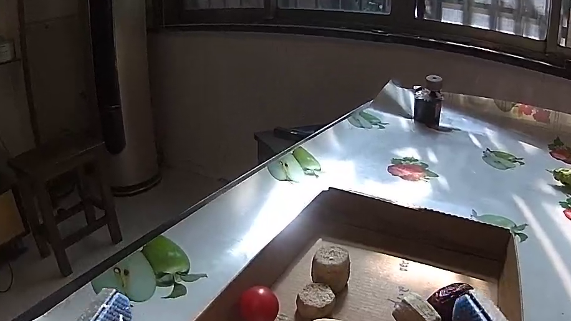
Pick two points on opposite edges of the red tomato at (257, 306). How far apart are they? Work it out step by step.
True span ≈ 2.9 cm
Edge pixels: (239, 307), (278, 305)
Span in pixels = √((278 − 239)² + (307 − 305)²) = 39 px
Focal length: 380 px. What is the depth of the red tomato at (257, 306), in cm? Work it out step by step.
Depth = focal length × true span ÷ span in pixels = 380 × 2.9 ÷ 39 = 28.3 cm
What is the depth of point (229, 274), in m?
0.331
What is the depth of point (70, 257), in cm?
144.2
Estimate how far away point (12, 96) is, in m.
1.443
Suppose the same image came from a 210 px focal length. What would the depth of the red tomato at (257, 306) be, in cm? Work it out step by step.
Depth = focal length × true span ÷ span in pixels = 210 × 2.9 ÷ 39 = 15.6 cm
